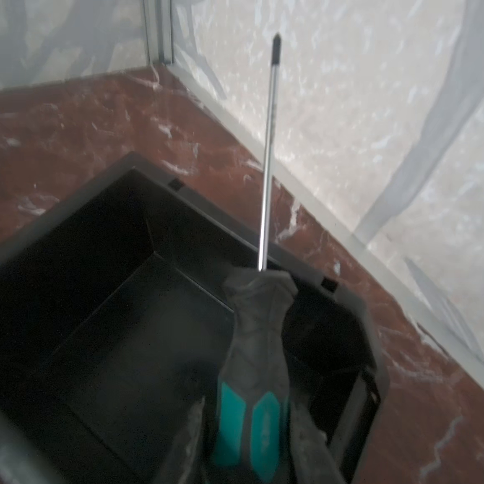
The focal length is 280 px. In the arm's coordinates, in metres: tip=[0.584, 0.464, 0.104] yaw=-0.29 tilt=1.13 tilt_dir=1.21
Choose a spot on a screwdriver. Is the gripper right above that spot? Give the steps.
Screwdriver: pixel (247, 467)
Where the gripper would land: (241, 414)
Gap right in the image ≈ -0.001 m
Gap up in the image ≈ -0.014 m
Image right, in the arm's axes = (cos(yaw), sin(yaw)) = (cos(-0.29), sin(-0.29)) = (0.958, -0.286)
Image up, in the arm's axes = (-sin(yaw), cos(yaw)) = (0.286, 0.958)
Move = gap right × image right + gap up × image up = -0.001 × (0.958, -0.286) + (-0.014) × (0.286, 0.958) = (-0.005, -0.013) m
New position = tip + move = (0.584, 0.464) + (-0.005, -0.013) = (0.579, 0.451) m
Length of the move = √((-0.005)² + (-0.013)²) = 0.014 m
Lined up (within 0.02 m)? 0.014 < 0.02, so yes
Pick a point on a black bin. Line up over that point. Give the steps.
Black bin: pixel (65, 350)
Where the gripper would land: (241, 414)
Gap right in the image ≈ -0.094 m
Gap up in the image ≈ 0.043 m
Image right, in the arm's axes = (cos(yaw), sin(yaw)) = (cos(-0.29), sin(-0.29)) = (0.958, -0.286)
Image up, in the arm's axes = (-sin(yaw), cos(yaw)) = (0.286, 0.958)
Move = gap right × image right + gap up × image up = -0.094 × (0.958, -0.286) + 0.043 × (0.286, 0.958) = (-0.078, 0.068) m
New position = tip + move = (0.584, 0.464) + (-0.078, 0.068) = (0.506, 0.532) m
Length of the move = √((-0.078)² + 0.068²) = 0.103 m
Already lined up (within 0.02 m)? 0.103 ≥ 0.02, so no
